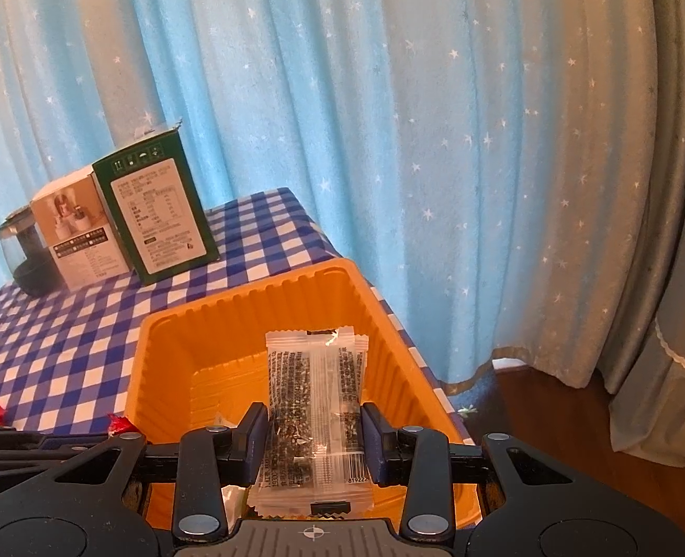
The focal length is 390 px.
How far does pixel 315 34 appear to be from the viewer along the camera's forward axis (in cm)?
69.2

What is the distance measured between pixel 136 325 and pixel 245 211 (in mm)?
325

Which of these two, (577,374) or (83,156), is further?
(577,374)

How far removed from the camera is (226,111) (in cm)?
70.5

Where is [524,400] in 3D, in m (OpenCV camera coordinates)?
(0.601, 0.382, 1.138)

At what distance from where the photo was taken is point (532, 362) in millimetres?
1206

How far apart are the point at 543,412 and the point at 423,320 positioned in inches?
20.94

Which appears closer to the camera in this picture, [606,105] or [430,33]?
[430,33]

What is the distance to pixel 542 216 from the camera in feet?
3.06

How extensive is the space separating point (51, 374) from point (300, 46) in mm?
737

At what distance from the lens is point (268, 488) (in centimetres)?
11.7

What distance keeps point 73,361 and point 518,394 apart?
123.0cm

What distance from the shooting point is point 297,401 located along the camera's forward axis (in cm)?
13.6

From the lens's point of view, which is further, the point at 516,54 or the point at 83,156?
the point at 83,156

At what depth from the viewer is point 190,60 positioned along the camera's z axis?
0.70 metres

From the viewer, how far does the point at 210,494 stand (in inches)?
2.41

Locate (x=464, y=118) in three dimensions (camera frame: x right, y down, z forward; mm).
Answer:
(253, -333, 733)
